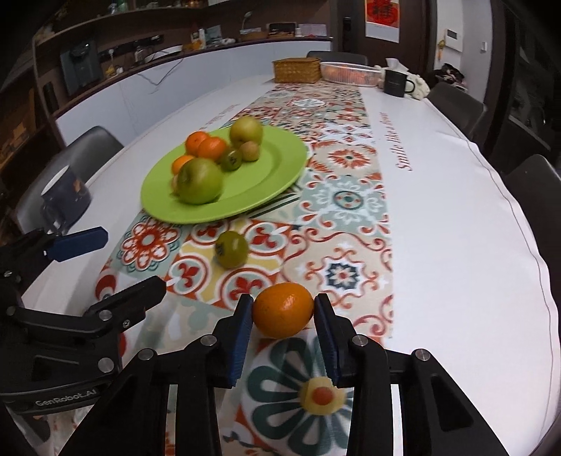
camera depth of point (292, 174) = 0.22 meters.
farther of the green persimmon at (231, 249) and the green plate at (274, 175) = The green plate.
point (147, 315) camera depth = 0.15 meters.
point (168, 242) depth = 0.20 meters.
sensor-to-patterned runner at (337, 196) distance = 0.22 meters.
camera-to-point (357, 159) distance = 0.27 meters.
point (453, 256) depth beyond point (367, 323) = 0.03 meters.
